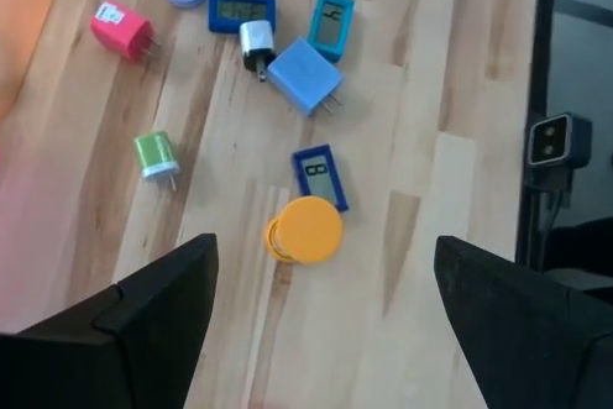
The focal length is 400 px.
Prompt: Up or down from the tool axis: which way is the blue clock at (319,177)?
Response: down

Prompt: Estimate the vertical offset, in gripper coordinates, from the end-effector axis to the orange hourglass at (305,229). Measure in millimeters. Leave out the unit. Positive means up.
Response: -58

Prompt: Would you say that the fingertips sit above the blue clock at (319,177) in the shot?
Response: no

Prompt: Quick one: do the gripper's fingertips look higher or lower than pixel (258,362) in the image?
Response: higher

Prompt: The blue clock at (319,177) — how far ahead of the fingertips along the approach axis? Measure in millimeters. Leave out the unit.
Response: 245

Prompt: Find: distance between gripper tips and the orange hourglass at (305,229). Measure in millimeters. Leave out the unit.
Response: 153

